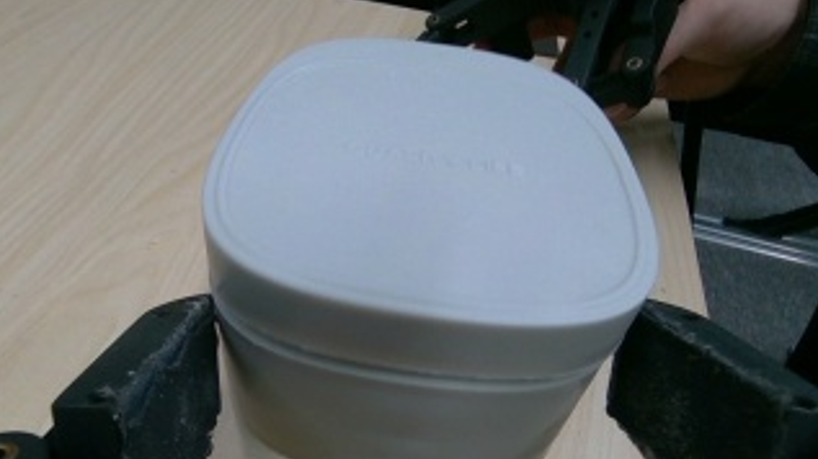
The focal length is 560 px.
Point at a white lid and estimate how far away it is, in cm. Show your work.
Position in the image: (427, 197)
Opposite edges: (204, 197), (652, 221)
Size in pixels = √((652 - 204)² + (221 - 197)²) = 449 px
Actual size ≈ 6.5 cm
Depth = focal length × actual size / size in pixels = 560 × 6.5 / 449 = 8.1 cm
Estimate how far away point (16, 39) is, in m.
0.351
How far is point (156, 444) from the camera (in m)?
0.071
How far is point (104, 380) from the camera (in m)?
0.068
